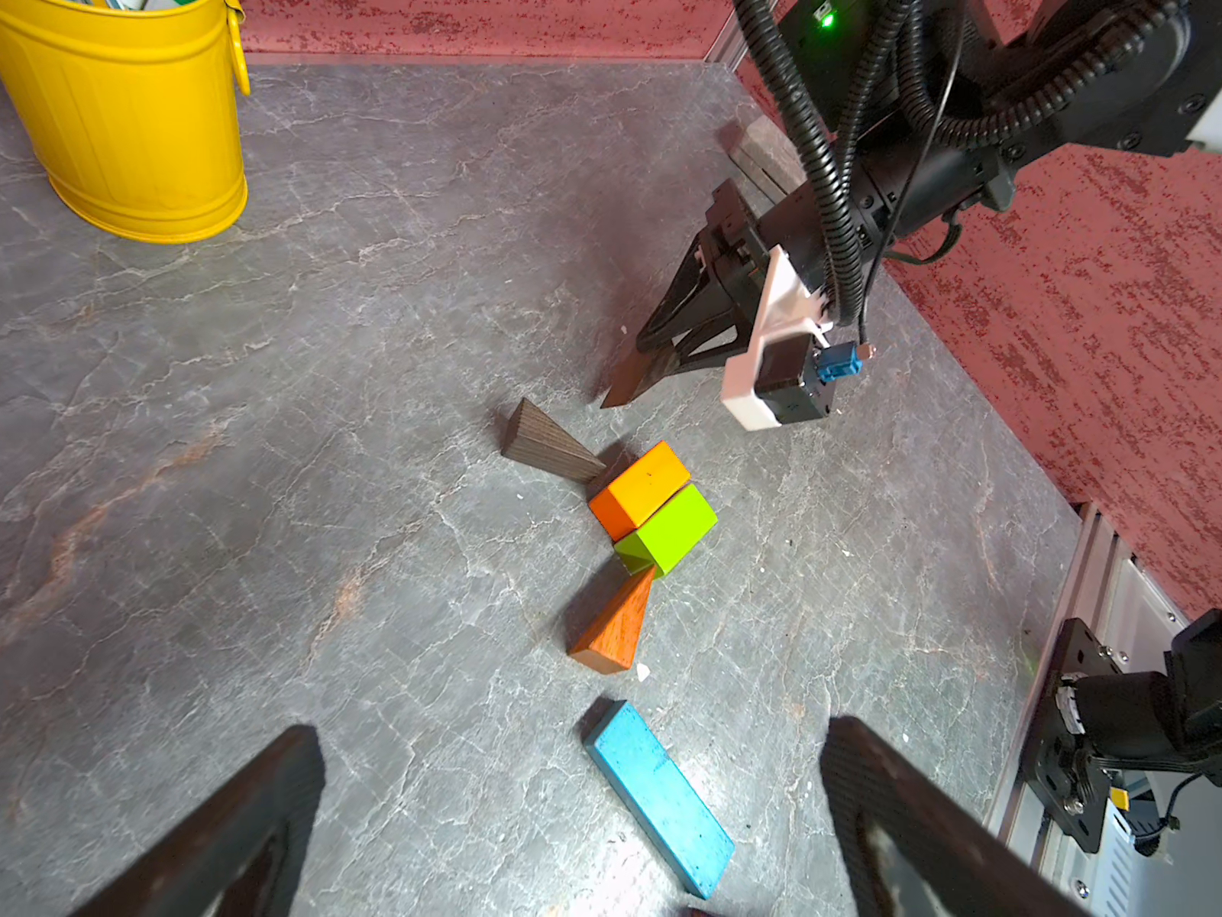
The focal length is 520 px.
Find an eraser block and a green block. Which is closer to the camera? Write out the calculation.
Eraser block: at (683, 829), depth ≈ 26.4 cm
Green block: at (683, 520), depth ≈ 32.4 cm
Compare the depths: 26.4 < 32.4
Closer to the camera: eraser block
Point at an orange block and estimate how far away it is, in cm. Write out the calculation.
Pixel: (657, 475)
Endpoints: (602, 525), (677, 457)
Size in the image = √((677 − 602)² + (525 − 457)²) = 101 px
Real size ≈ 6.6 cm
Depth = focal length × real size / size in the image = 520 × 6.6 / 101 = 34.0 cm
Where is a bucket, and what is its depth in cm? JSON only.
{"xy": [117, 87], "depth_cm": 22.0}
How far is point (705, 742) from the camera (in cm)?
30.3
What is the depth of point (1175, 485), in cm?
58.0
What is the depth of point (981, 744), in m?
0.396
